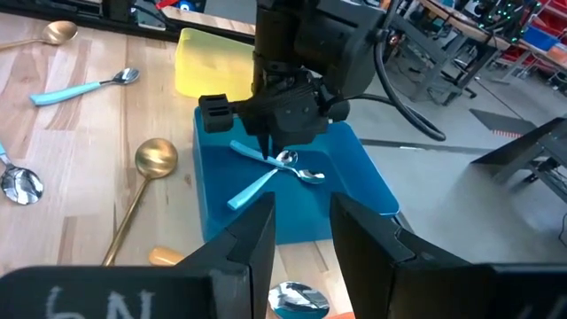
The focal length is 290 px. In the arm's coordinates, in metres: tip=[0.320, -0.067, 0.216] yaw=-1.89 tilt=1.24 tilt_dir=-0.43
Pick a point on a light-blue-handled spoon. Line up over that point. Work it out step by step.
Light-blue-handled spoon: at (46, 98)
Going straight down, the gripper lands: below the picture
Error right in the picture: about -0.269 m
Error up in the picture: about 0.256 m
Picture right, in the arm's axes = (cos(yaw), sin(yaw)) = (cos(-1.89), sin(-1.89)) = (-0.314, -0.949)
Picture up, in the arm's axes = (-sin(yaw), cos(yaw)) = (0.949, -0.314)
Move = error right * picture right + error up * picture up = -0.269 * (-0.314, -0.949) + 0.256 * (0.949, -0.314) = (0.327, 0.175) m
New position = tip + move = (0.320, -0.067) + (0.327, 0.175) = (0.647, 0.108) m
Length of the move = sqrt(0.327^2 + 0.175^2) = 0.371 m
Lined up already (within 0.02 m)? 0.371 >= 0.02, so no
